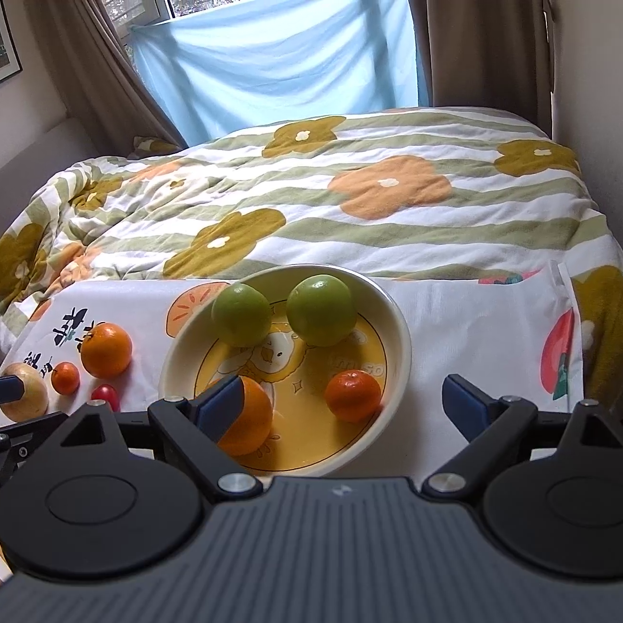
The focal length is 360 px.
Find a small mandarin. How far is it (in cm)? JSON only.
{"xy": [352, 396], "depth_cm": 22.3}
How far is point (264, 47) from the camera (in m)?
1.25
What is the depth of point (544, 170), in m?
0.70
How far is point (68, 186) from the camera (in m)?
0.98
